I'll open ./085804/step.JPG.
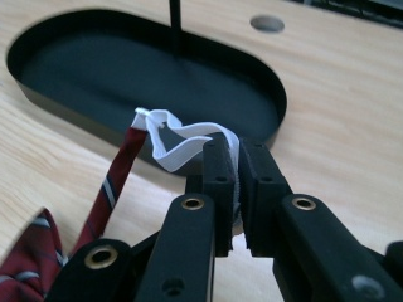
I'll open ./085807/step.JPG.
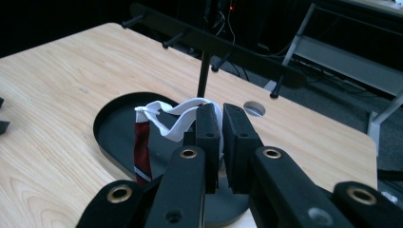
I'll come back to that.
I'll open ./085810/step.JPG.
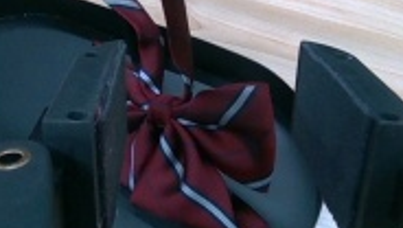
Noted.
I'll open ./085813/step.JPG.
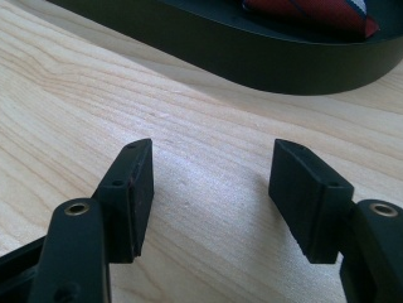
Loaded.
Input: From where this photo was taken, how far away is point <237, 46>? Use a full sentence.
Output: From the lens, point <237, 46> is about 120 millimeters away.
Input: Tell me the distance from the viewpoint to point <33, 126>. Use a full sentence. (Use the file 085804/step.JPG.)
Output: Relative to the camera, point <33, 126> sits at a depth of 263 millimeters.
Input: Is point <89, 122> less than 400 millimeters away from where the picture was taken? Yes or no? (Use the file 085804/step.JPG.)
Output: yes
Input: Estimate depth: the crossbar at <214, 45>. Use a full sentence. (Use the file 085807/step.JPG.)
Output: From the lens, the crossbar at <214, 45> is about 252 millimeters away.
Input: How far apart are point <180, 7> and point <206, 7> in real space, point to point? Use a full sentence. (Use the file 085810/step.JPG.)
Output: Taking depth into account, point <180, 7> and point <206, 7> are 149 millimeters apart.
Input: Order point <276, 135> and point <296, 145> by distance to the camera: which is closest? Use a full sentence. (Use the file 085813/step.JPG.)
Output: Between point <276, 135> and point <296, 145>, the lens is nearest to point <296, 145>.
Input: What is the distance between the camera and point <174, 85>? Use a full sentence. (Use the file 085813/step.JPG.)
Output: Measured from the camera, point <174, 85> is 137 millimeters away.
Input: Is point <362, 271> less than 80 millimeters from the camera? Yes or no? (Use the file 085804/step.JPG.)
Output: yes
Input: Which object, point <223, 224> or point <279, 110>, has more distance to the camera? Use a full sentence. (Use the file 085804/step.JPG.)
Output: Of point <223, 224> and point <279, 110>, the more remote from the camera is point <279, 110>.
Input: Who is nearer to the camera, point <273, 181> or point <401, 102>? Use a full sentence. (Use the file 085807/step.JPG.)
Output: Between point <273, 181> and point <401, 102>, the lens is nearest to point <273, 181>.
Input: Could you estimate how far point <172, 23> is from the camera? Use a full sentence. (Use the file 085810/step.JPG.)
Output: Looking through the camera, point <172, 23> is about 219 millimeters away.
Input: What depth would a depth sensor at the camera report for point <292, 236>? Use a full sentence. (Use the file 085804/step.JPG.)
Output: The picture puts point <292, 236> at a depth of 63 millimeters.
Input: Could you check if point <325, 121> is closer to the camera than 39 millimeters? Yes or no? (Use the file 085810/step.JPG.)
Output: no
